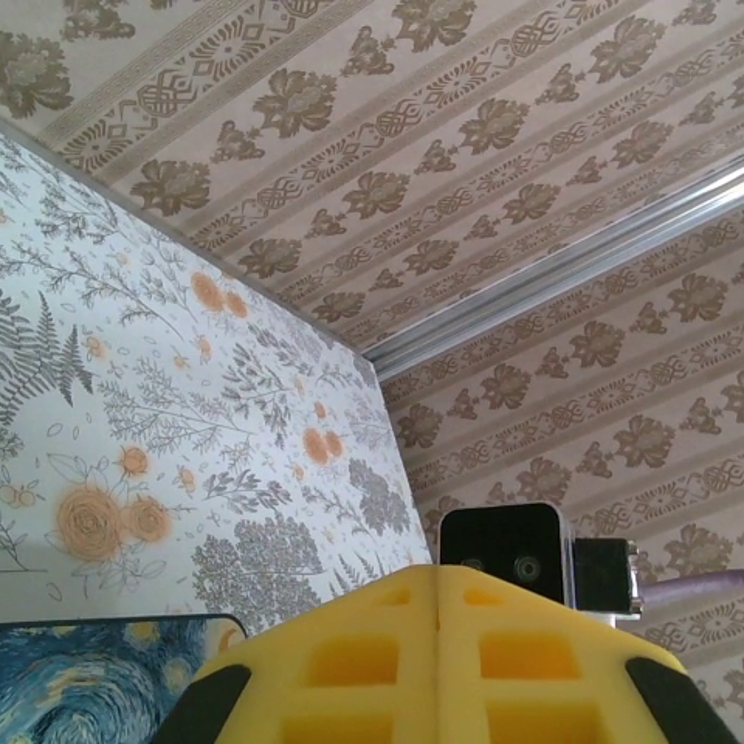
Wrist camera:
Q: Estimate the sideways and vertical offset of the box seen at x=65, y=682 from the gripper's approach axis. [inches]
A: left by 5.1 in and down by 4.7 in
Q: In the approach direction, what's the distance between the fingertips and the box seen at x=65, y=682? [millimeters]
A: 73 mm
